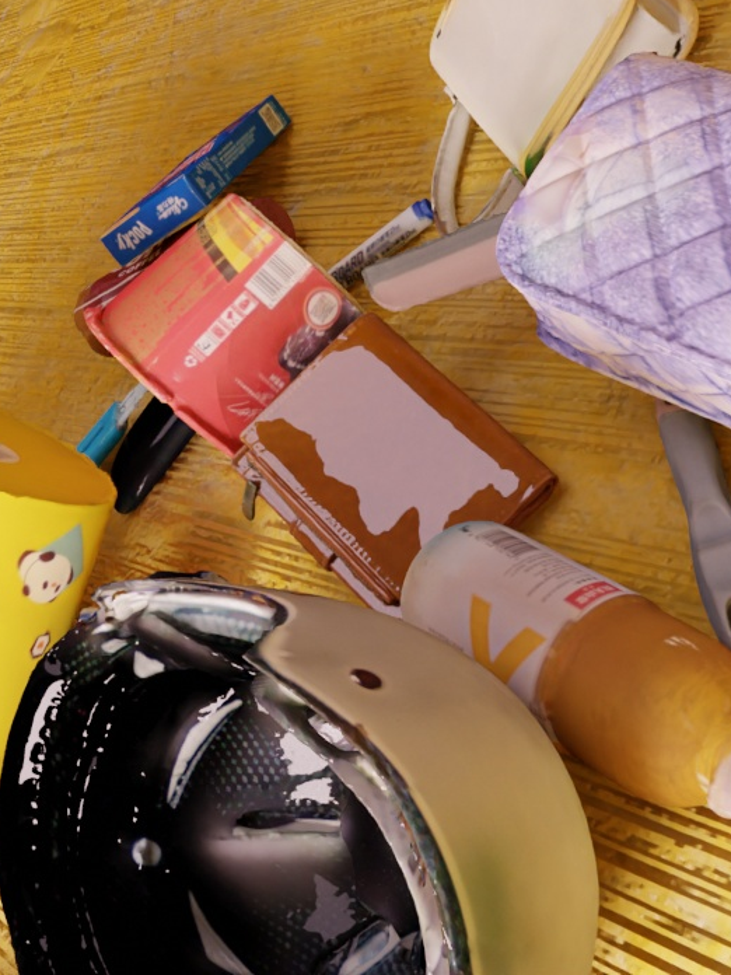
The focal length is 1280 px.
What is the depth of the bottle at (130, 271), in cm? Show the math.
Edge pixels: (79, 332), (281, 204)
Physical size ~ 16.1 cm
Size in pixels = sqrt((281 - 79)**2 + (332 - 204)**2) = 239 px
Depth = focal length * physical size / size in pixels = 1280 * 16.1 / 239 = 86.2 cm
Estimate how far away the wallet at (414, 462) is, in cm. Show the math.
Edge pixels: (331, 343), (513, 524)
Physical size ~ 12.2 cm
Size in pixels = sqrt((513 - 331)**2 + (524 - 343)**2) = 257 px
Depth = focal length * physical size / size in pixels = 1280 * 12.2 / 257 = 60.8 cm
